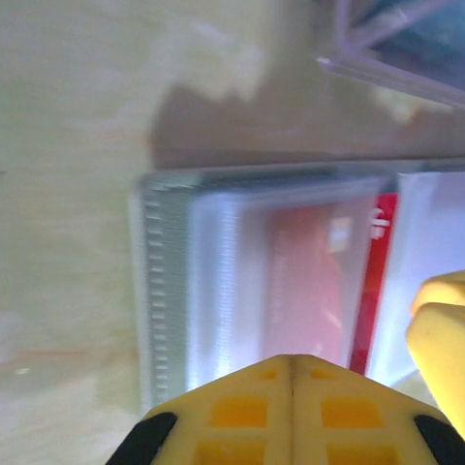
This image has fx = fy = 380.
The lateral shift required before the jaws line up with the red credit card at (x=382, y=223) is 2.9 centimetres to the right.
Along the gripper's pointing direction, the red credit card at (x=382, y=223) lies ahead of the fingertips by 4.2 centimetres.
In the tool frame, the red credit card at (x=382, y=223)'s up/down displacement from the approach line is 1.4 centimetres up.
